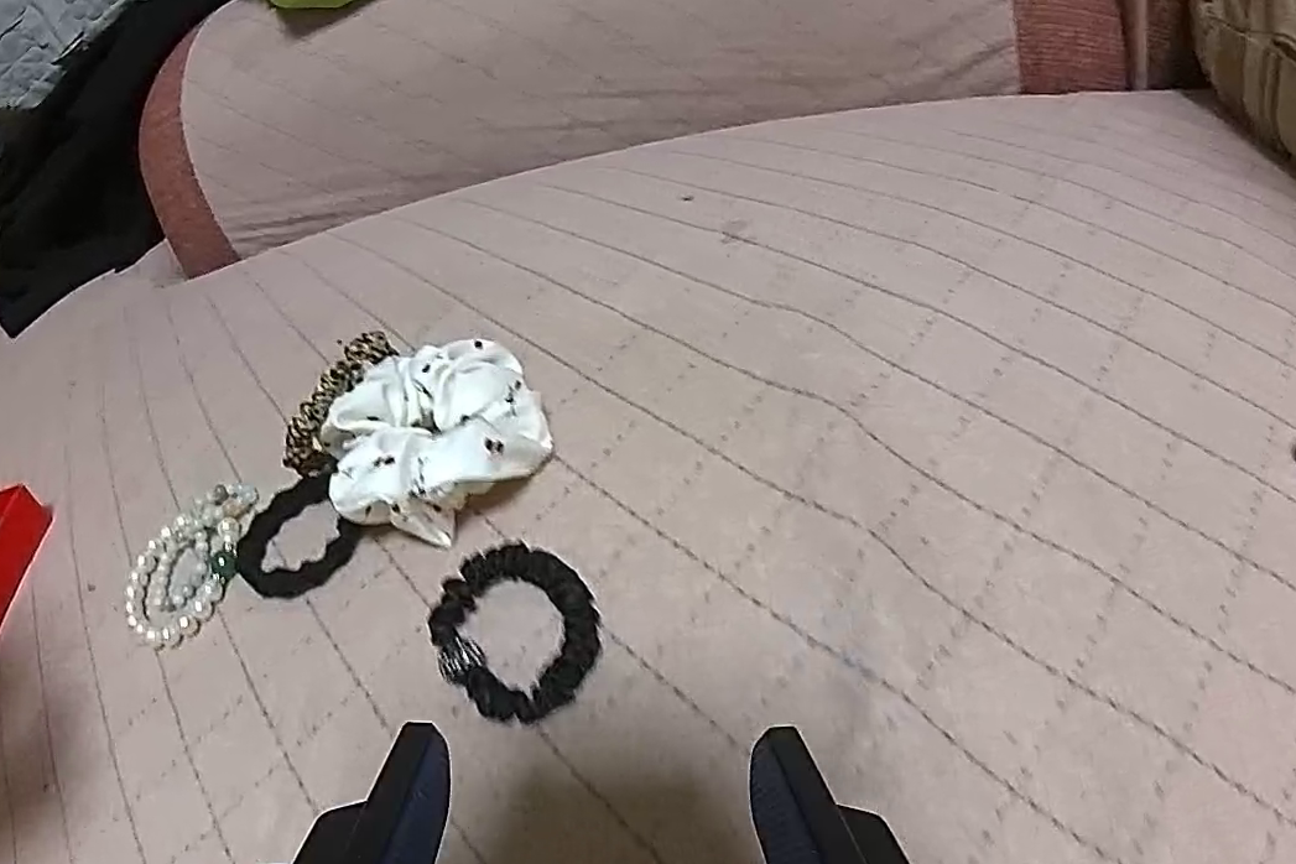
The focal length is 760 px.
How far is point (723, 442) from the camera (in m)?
0.251
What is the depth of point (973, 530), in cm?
20.0
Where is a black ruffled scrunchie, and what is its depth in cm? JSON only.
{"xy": [551, 576], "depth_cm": 23.7}
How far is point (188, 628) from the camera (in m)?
0.268
